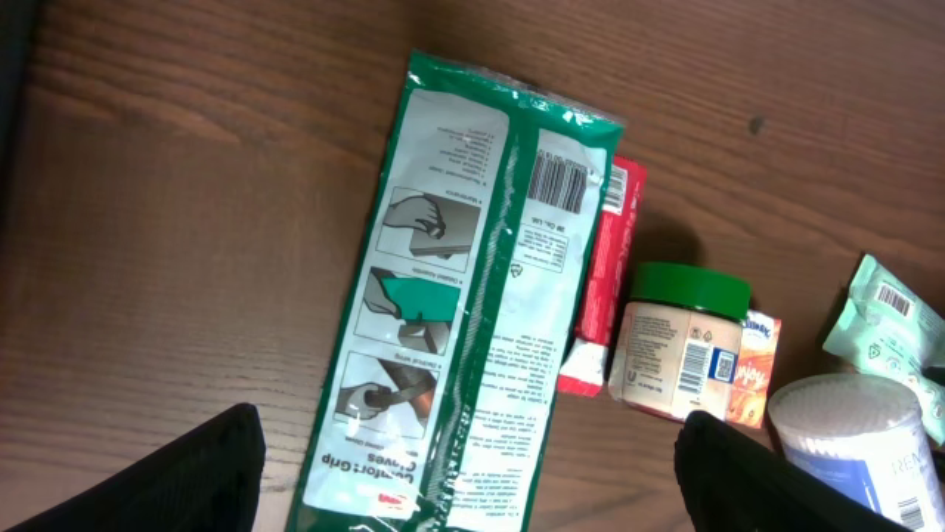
**What's the grasp width for the barcode at [558, 176]?**
3.4 cm

**Along the viewing direction, how far away is the barcode at [558, 176]?**
29.0 cm

